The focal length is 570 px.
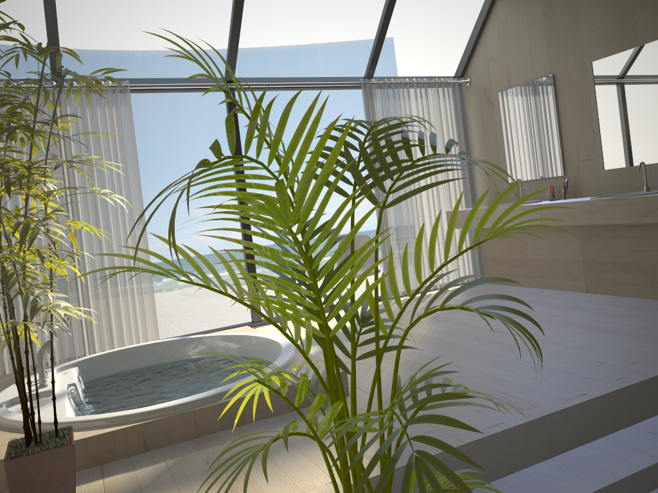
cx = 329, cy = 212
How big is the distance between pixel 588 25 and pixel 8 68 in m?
12.8

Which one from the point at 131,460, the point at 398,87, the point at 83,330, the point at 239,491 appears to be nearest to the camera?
the point at 239,491

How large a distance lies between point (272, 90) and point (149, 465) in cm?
353

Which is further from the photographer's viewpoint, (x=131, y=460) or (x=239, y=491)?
(x=131, y=460)

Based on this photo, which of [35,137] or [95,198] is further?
[95,198]

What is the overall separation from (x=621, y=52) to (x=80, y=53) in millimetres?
12969

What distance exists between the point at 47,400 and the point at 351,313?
2.41 meters

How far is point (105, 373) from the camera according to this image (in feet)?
12.2

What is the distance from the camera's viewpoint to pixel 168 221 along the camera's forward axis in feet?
48.0

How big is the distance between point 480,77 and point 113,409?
176 inches

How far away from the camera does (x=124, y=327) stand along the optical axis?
4363 mm

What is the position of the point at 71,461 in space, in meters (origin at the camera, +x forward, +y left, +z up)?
(1.85, 0.84, -0.81)

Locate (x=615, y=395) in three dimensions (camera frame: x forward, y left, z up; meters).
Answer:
(2.46, -1.24, -0.79)

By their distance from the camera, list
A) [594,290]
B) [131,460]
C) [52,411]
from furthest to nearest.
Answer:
[594,290]
[52,411]
[131,460]

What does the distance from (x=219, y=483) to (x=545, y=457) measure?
128 centimetres

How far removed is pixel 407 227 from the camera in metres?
5.45

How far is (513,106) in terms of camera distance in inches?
208

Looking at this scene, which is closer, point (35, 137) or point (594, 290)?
point (35, 137)

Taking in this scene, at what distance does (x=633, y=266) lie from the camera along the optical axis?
4.24 m

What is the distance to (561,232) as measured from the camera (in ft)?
15.8

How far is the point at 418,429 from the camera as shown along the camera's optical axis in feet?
7.53

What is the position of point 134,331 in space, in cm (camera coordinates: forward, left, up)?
(439, 150, -92)

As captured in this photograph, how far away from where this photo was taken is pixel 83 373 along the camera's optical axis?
3.63 meters
